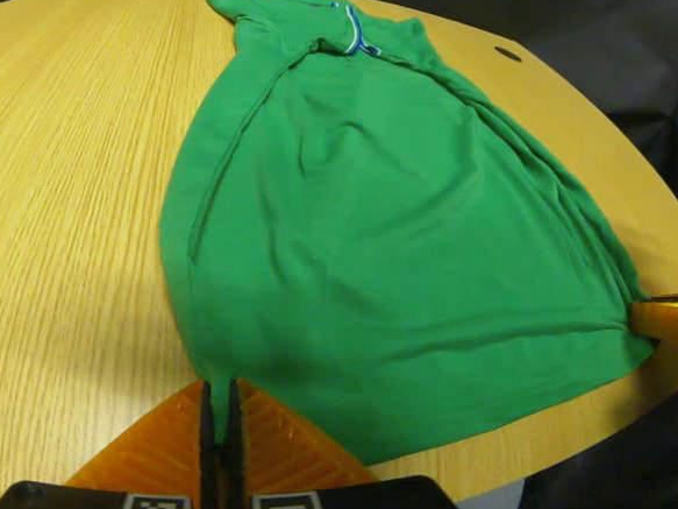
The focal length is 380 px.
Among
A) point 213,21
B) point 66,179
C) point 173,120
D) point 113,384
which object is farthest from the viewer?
point 213,21

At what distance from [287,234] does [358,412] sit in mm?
96

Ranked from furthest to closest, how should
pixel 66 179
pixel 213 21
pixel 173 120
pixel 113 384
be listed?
pixel 213 21, pixel 173 120, pixel 66 179, pixel 113 384

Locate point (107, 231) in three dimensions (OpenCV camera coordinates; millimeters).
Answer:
(-103, -11, 144)

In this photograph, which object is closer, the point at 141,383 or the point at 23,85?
the point at 141,383

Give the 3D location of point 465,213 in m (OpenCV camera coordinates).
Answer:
(0.081, -0.026, 0.225)

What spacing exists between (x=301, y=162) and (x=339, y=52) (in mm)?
178

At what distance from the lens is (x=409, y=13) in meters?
0.50

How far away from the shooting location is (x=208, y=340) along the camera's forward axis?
13.8 cm

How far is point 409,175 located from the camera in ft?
0.74

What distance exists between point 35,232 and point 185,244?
7.3 centimetres

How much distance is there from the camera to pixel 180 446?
0.09 m

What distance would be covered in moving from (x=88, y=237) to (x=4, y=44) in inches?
10.78

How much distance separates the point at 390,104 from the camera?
0.27 metres

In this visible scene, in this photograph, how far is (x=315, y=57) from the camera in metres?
0.28

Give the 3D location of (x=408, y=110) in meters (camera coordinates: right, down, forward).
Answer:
(0.064, -0.125, 0.279)

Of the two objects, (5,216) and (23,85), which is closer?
(5,216)

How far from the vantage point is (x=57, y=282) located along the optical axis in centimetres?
12.2

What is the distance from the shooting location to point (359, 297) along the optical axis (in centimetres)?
16.9

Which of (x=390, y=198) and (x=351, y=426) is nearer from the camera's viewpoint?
(x=351, y=426)

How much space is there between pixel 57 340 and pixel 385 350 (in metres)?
0.14

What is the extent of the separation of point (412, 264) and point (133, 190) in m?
0.15

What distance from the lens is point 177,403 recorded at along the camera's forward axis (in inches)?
4.21
